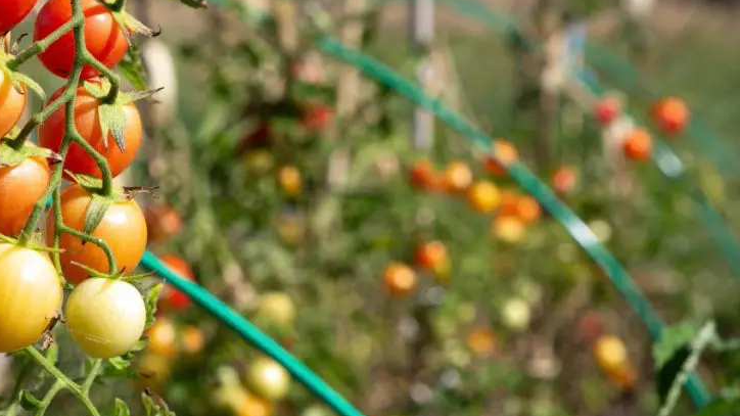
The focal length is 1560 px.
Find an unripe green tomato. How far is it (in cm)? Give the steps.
Pixel: (104, 316)
Endpoints: (79, 283), (131, 348)
Size in pixels = sqrt((131 - 79)^2 + (348 - 283)^2) = 83 px
True size: about 2.1 cm
Distance = focal length * true size / size in pixels = 1560 * 2.1 / 83 = 39.5 cm
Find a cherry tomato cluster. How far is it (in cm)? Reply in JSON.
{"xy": [24, 171], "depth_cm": 39.9}
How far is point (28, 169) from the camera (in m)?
0.401
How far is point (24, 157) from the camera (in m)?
0.399
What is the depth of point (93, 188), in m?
0.408
